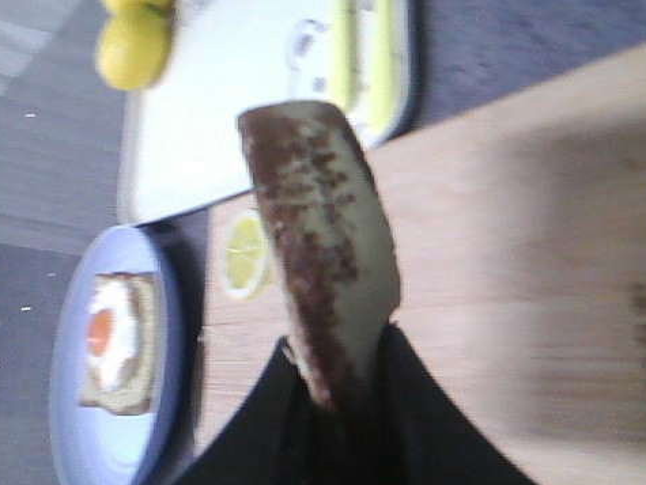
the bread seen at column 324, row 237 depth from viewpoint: 0.096 metres
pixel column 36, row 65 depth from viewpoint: 1.000 metres
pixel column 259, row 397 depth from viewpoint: 0.092 metres
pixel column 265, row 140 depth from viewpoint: 0.102 metres
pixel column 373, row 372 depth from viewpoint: 0.098 metres
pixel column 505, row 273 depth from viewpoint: 0.271 metres
